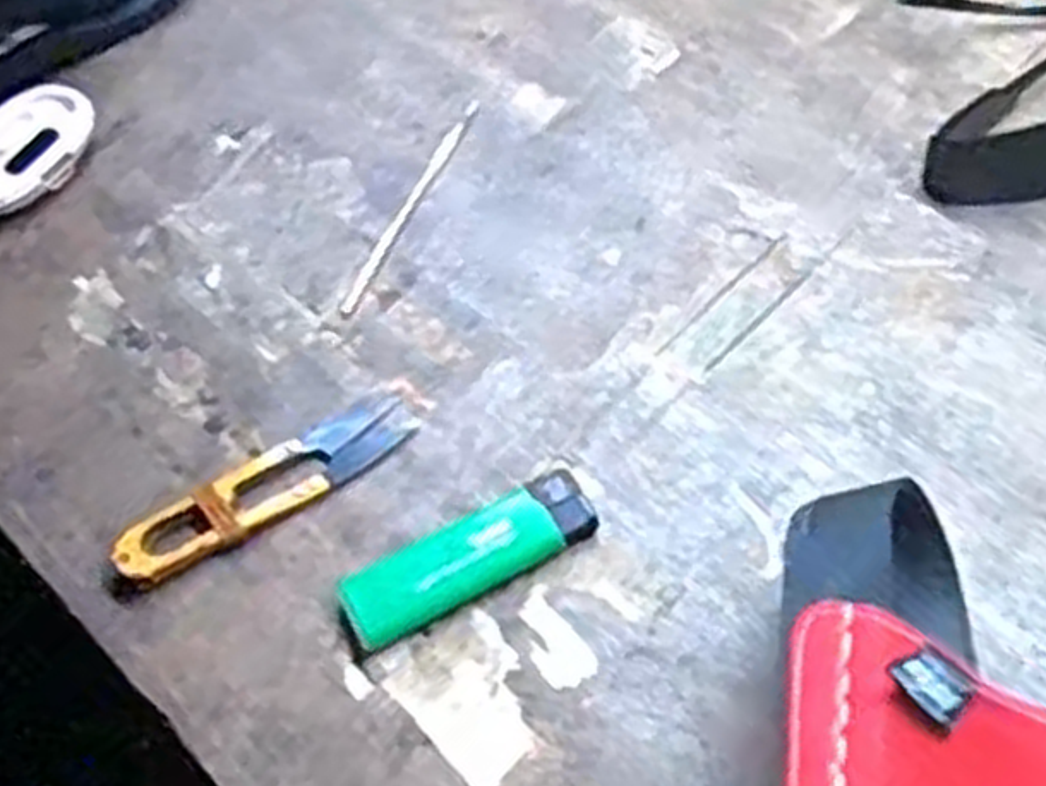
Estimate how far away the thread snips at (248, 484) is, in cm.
43.0
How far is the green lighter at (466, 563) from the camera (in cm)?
41.0
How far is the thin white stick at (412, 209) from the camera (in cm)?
49.3
